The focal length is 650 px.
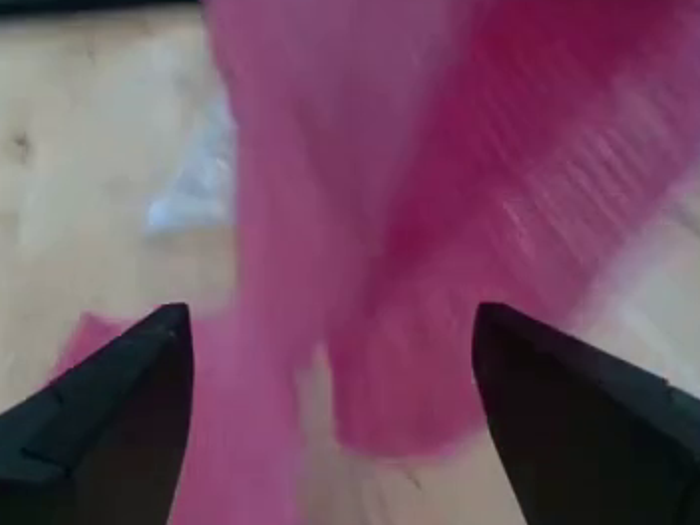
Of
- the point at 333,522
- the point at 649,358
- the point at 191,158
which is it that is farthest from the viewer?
the point at 191,158

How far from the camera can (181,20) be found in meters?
0.520

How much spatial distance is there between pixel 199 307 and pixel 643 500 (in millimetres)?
233

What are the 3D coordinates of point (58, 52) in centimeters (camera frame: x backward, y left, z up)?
(-46.3, 22.2, 16.0)

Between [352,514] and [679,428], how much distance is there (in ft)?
0.545

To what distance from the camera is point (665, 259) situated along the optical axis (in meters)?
0.330

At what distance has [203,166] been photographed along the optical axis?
36.3 cm

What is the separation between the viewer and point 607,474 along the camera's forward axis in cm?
7.6

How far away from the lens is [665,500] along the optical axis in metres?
0.068

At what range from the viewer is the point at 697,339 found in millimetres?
292

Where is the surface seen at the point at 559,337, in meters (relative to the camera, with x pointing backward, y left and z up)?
(-0.095, -0.029, -0.010)

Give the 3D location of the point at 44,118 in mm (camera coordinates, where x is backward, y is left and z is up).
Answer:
(-391, 196, 93)

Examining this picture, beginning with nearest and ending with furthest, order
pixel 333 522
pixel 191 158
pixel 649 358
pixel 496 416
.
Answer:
pixel 496 416 → pixel 333 522 → pixel 649 358 → pixel 191 158

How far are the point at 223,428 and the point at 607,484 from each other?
178 mm

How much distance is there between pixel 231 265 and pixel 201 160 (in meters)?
0.095

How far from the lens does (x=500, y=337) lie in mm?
100

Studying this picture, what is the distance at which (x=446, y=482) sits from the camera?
0.757ft

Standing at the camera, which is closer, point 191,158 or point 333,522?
point 333,522

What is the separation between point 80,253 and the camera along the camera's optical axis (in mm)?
301

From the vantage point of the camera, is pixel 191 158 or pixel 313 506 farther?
pixel 191 158

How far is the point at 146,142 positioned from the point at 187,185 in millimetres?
55

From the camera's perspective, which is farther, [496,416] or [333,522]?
[333,522]

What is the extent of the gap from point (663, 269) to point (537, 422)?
266 millimetres
